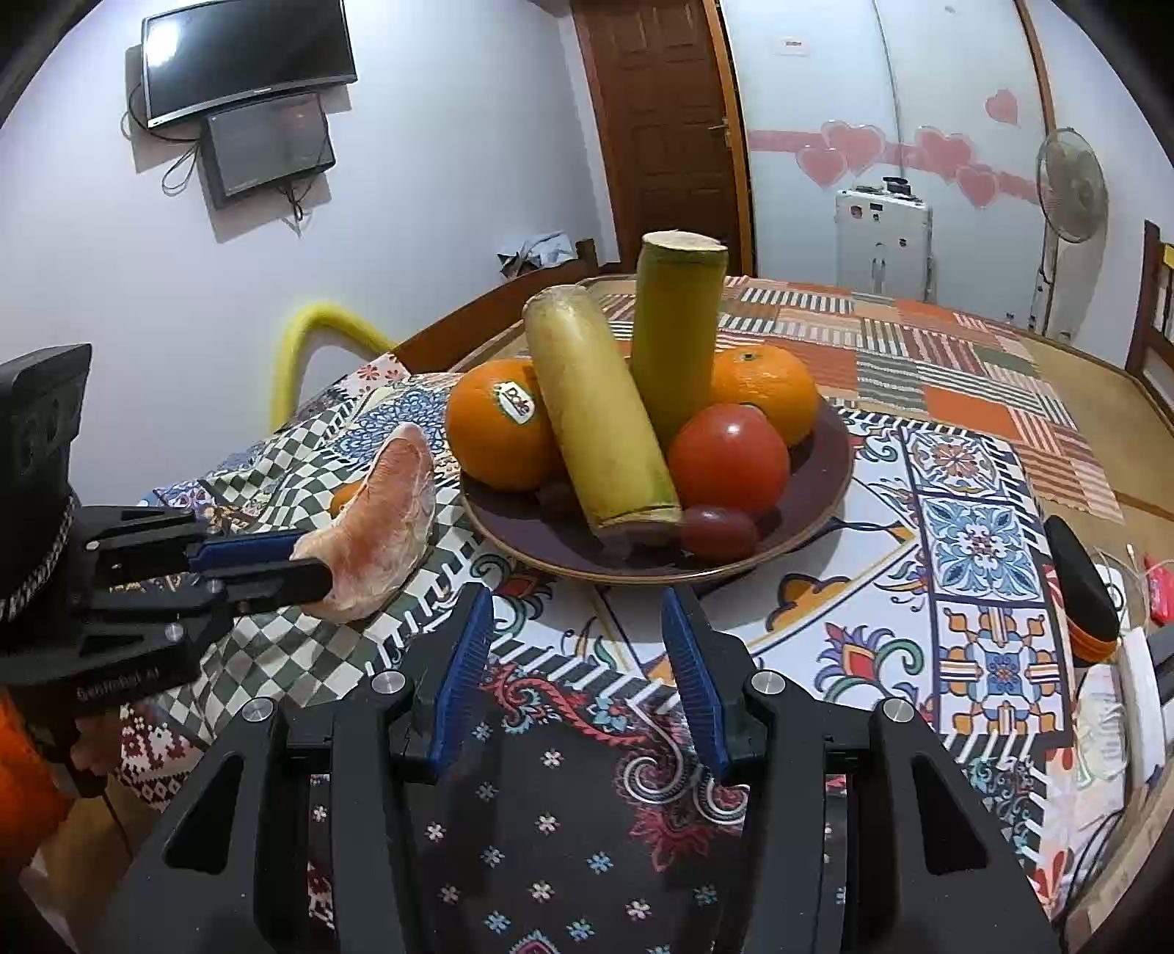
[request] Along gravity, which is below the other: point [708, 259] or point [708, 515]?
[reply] Point [708, 515]
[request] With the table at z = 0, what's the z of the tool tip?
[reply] 3.5 cm
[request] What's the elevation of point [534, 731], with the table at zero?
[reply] 0.0 cm
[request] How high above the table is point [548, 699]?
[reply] 0.0 cm
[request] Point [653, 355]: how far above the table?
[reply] 7.2 cm
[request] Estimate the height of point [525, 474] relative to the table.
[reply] 3.0 cm
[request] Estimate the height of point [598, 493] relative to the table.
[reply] 4.3 cm
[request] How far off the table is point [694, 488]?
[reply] 3.7 cm
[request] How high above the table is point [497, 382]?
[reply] 6.7 cm
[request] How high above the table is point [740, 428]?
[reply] 5.4 cm
